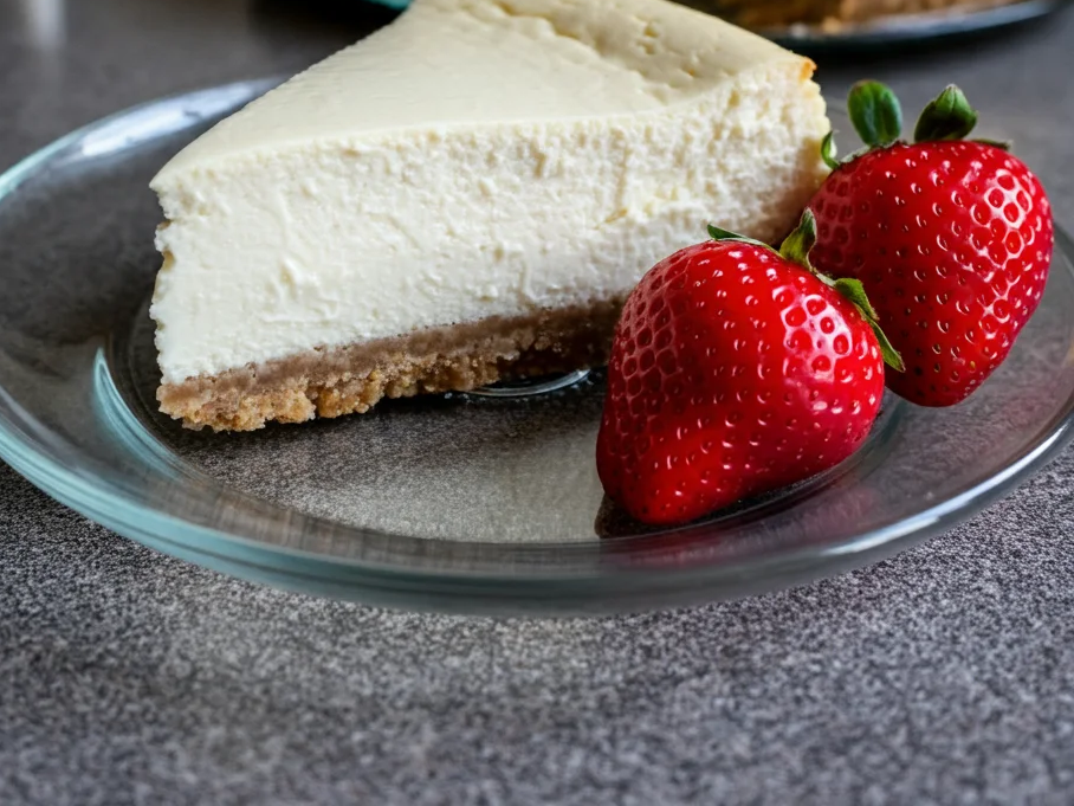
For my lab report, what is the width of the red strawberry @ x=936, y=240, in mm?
34 mm.
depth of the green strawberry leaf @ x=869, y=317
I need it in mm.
328 mm.
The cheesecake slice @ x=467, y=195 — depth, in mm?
374 mm.
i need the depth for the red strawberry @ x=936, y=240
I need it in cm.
34.4 cm.
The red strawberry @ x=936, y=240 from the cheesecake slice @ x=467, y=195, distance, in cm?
7.5 cm.
